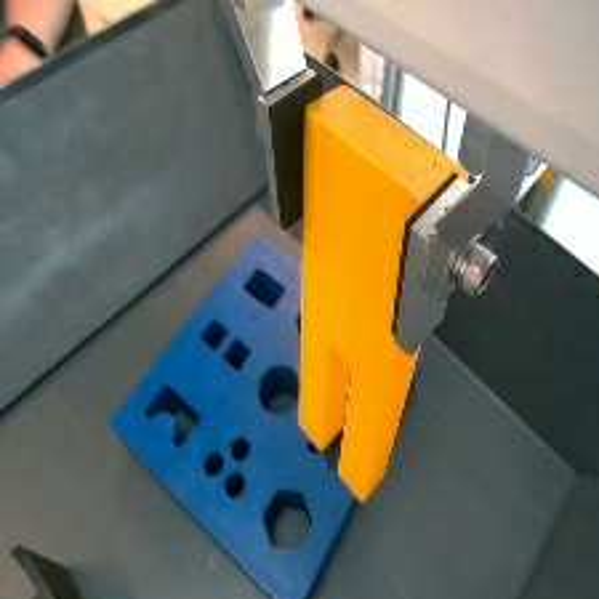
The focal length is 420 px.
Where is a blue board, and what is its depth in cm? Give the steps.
Pixel: (214, 419)
Opposite edges: (185, 327), (353, 505)
Apparent size = √((353 − 185)² + (505 − 327)²) = 245 px
True size ≈ 22.7 cm
Distance = focal length × true size / apparent size = 420 × 22.7 / 245 = 38.9 cm
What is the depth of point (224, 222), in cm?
57.2
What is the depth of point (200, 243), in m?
0.558
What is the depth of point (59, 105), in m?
0.474
